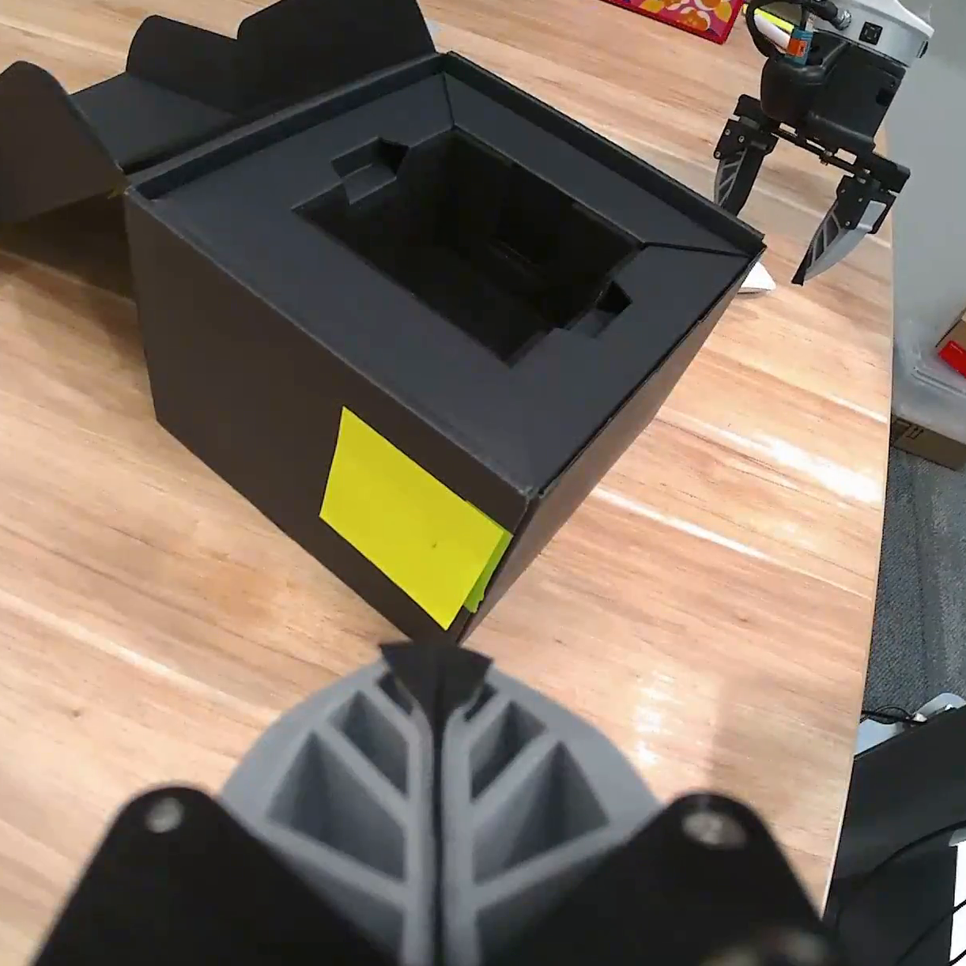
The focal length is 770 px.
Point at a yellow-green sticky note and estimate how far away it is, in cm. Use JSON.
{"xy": [420, 535], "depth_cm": 31.6}
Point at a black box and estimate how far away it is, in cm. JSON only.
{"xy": [435, 219], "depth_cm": 43.3}
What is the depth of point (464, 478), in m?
0.278
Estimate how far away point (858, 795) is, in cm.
75.1
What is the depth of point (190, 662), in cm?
35.0
